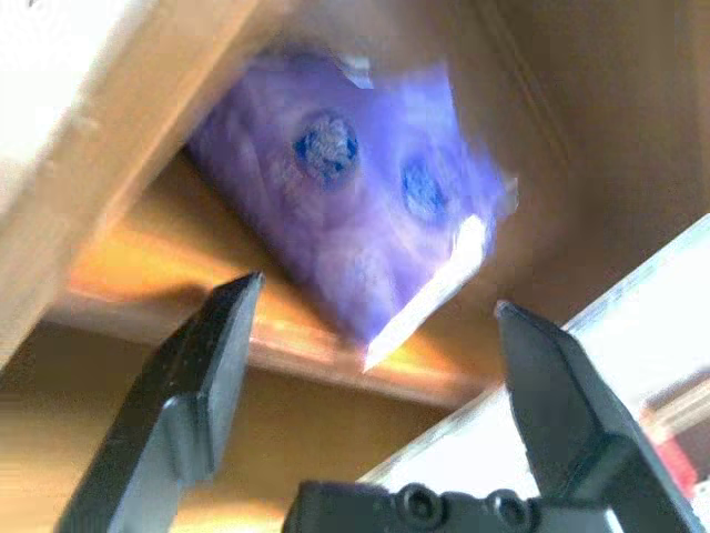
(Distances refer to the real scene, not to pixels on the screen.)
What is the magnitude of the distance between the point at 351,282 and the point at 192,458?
0.07 meters

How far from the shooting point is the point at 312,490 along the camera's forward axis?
63 mm

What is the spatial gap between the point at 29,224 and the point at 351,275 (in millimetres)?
84

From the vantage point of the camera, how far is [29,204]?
0.232 ft

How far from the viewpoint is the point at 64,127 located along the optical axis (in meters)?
0.07

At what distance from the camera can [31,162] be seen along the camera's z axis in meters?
0.07

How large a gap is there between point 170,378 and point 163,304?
23 millimetres

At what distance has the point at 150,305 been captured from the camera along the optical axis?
3.40 inches

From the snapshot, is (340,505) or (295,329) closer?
(340,505)

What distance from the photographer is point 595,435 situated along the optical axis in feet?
0.24

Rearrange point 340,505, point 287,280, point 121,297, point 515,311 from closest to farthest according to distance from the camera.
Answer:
point 340,505 → point 121,297 → point 515,311 → point 287,280

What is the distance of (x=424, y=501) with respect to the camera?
64 mm

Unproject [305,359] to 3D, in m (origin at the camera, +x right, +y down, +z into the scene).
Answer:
(-0.014, 0.026, 0.124)

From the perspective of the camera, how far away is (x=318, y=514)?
6.0 cm

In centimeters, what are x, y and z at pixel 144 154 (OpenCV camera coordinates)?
(-3.3, -1.8, 6.9)

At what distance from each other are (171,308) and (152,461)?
36 mm

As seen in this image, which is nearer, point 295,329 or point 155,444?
point 155,444

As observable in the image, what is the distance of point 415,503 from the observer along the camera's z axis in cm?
6.4

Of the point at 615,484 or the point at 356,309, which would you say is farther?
the point at 356,309

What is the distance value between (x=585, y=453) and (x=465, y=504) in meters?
0.03

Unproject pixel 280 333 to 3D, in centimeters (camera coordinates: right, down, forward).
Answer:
(-2.0, 1.8, 12.0)

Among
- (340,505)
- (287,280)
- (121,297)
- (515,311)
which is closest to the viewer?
(340,505)
